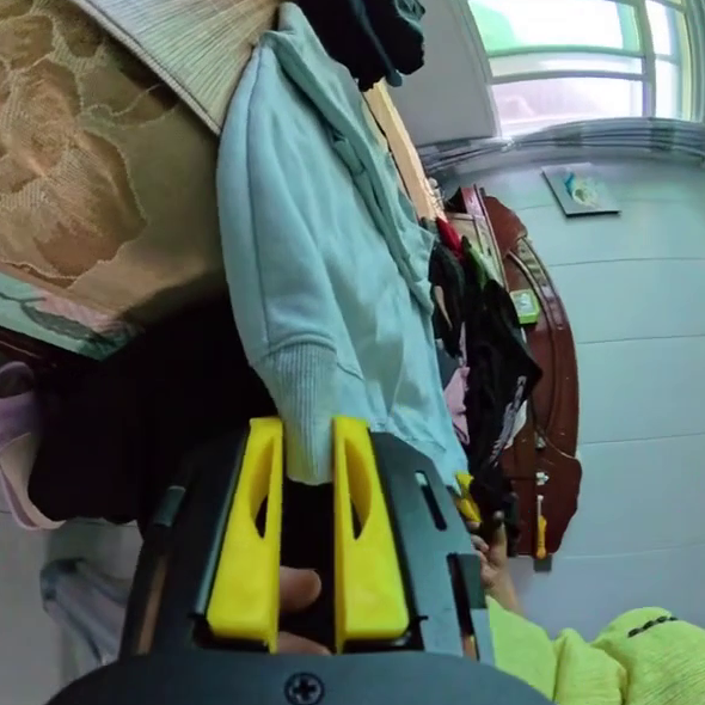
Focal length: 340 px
I want to know how far pixel column 130, row 249 is from the camera. (in cm) -> 20.7 cm
I need to know which is nearer the camera, pixel column 529, row 577 or pixel column 123, row 300. -> pixel column 123, row 300
From the camera, how far is pixel column 556, row 249, in cm? -> 222.9 cm
Would you say pixel column 382, row 564 lies more than 3.7 cm from where the camera is? Yes or no? -> yes
